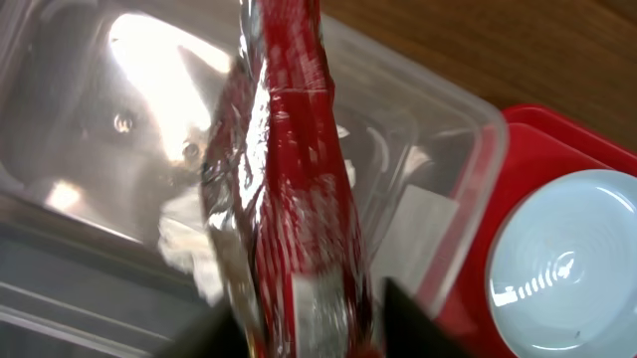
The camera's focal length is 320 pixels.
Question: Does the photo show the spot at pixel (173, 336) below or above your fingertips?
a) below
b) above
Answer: a) below

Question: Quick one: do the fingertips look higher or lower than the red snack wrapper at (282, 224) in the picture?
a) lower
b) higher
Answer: a) lower

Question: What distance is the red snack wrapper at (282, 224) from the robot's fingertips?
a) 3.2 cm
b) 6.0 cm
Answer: a) 3.2 cm

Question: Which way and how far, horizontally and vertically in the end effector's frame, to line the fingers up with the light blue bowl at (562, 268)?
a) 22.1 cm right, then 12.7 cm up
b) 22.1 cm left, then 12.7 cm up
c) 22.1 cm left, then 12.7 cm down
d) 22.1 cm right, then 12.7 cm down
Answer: d) 22.1 cm right, then 12.7 cm down

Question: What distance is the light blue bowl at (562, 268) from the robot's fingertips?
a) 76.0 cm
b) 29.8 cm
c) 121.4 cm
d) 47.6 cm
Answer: b) 29.8 cm

